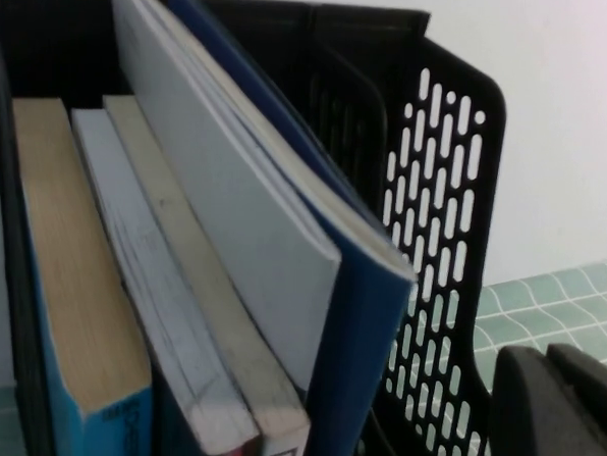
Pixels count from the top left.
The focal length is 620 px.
The camera's distance to the point at x=0, y=346 comes out to 16.1 in.
The depth at the point at x=584, y=441 is 3.1 in.
Of the point at x=1, y=390 and the point at x=580, y=398, the lower depth value goes to the point at x=580, y=398.
